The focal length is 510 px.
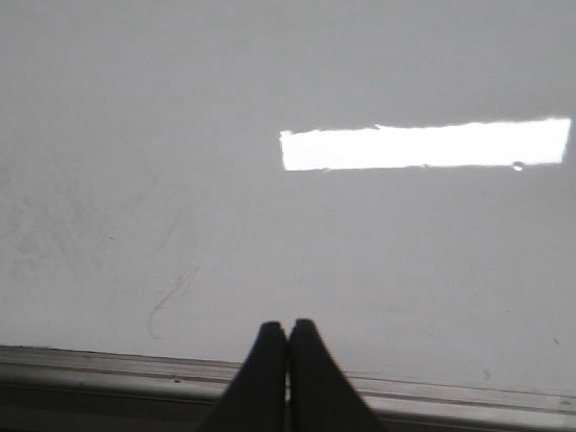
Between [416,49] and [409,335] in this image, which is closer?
[409,335]

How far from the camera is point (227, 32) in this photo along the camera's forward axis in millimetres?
351

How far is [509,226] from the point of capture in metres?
0.275

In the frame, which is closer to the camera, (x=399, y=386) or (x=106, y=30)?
(x=399, y=386)

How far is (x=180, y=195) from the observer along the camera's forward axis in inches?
12.51

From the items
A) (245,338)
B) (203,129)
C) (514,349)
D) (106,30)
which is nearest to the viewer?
(514,349)

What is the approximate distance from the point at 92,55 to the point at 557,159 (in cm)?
31.1

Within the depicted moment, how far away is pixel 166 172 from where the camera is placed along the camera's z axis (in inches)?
12.80

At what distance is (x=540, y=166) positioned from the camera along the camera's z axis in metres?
0.284

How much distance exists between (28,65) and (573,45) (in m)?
0.363

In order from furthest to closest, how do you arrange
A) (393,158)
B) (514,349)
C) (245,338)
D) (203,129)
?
(203,129) > (393,158) > (245,338) > (514,349)

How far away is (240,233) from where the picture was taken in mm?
301

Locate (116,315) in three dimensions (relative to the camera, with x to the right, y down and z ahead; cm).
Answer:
(-10.0, 5.8, 29.7)

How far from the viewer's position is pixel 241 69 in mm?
340

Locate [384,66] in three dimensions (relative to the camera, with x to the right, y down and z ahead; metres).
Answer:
(0.061, -0.094, 0.321)

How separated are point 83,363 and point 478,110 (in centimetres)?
27.0

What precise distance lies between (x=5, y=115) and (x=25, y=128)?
21mm

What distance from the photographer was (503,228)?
0.905 ft

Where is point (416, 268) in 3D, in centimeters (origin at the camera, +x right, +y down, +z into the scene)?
(6.9, 2.8, 27.6)

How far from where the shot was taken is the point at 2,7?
1.304ft

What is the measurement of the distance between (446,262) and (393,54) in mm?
137

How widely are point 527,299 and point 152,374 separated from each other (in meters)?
0.202

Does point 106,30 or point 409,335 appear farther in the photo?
point 106,30
